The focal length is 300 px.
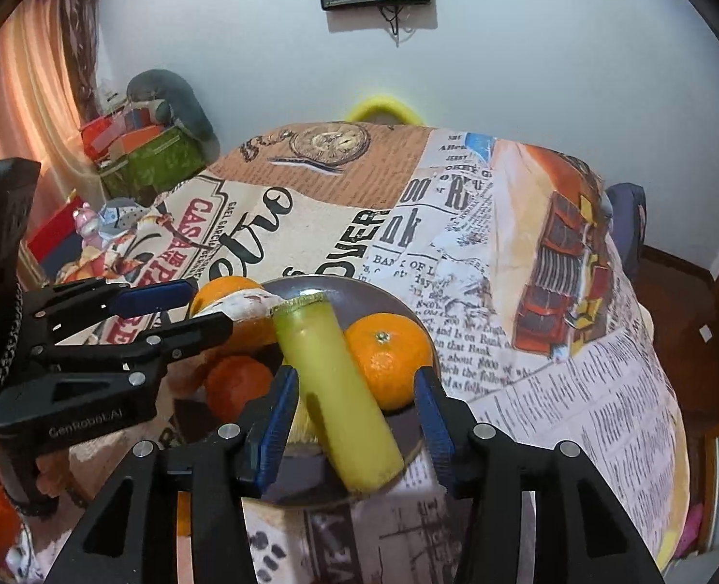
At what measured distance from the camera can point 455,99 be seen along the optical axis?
933mm

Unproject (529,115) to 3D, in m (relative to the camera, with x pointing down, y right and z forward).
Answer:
(-0.686, 0.659, 0.870)

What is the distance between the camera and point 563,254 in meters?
0.267

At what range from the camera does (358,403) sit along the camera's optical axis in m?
0.142

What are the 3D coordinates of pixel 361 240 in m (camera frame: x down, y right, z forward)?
(-0.054, 0.002, 0.316)

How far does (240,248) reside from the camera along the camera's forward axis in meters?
0.323

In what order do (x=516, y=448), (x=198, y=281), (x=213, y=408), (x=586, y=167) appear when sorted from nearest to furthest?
(x=516, y=448) → (x=213, y=408) → (x=198, y=281) → (x=586, y=167)

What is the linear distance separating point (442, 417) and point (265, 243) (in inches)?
11.75

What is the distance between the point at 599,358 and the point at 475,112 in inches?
43.24

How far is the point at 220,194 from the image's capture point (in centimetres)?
40.5

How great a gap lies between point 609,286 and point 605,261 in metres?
0.042

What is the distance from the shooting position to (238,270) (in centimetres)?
30.4

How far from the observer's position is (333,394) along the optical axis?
141 mm

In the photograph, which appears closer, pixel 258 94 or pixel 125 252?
pixel 125 252

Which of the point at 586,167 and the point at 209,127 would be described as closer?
the point at 586,167

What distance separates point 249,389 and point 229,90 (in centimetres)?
149.0

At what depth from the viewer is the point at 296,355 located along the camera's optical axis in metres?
0.150

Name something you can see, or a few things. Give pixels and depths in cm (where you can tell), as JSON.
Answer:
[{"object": "yellow-green stick", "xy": [334, 383], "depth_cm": 14.3}, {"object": "orange", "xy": [392, 359], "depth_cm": 17.0}, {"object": "plate", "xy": [314, 286]}]
